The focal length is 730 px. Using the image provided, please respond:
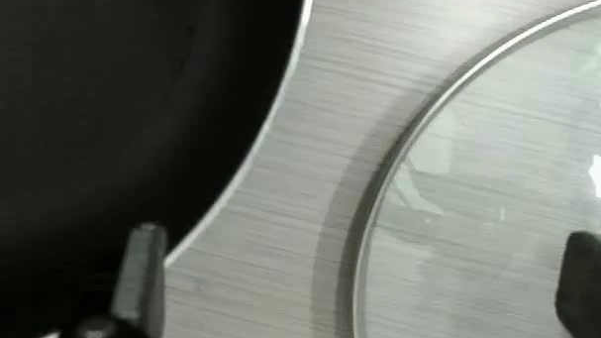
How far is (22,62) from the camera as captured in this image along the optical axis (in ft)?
0.961

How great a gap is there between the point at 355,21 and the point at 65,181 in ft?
0.453

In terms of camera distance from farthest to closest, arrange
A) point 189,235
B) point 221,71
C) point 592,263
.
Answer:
point 221,71, point 189,235, point 592,263

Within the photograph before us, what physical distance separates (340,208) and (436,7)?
92 millimetres

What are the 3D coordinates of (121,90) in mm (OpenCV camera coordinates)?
(-74, -32, 295)

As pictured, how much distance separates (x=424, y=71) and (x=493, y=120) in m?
0.035

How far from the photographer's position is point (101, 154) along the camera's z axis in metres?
0.296

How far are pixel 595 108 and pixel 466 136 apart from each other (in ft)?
0.171

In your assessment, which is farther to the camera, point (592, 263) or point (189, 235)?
point (189, 235)

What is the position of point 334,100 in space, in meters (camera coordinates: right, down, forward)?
(0.014, -0.029, 0.308)

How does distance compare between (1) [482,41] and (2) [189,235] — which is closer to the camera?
(2) [189,235]

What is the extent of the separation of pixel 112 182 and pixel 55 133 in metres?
0.032

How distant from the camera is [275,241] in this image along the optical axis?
31.3 cm

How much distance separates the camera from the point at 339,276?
12.42 inches

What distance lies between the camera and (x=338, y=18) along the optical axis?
11.97 inches

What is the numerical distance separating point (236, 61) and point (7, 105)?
100 millimetres

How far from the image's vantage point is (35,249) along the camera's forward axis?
0.289 metres

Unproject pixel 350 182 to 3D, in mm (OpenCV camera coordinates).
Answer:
(20, 6, 312)

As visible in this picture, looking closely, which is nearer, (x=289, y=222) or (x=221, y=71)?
(x=221, y=71)

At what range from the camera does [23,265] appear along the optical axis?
0.285 metres

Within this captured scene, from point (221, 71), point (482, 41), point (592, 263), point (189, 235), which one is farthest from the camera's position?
point (482, 41)

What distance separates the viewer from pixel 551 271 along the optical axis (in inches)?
12.55

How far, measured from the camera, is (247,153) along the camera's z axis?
0.201 m
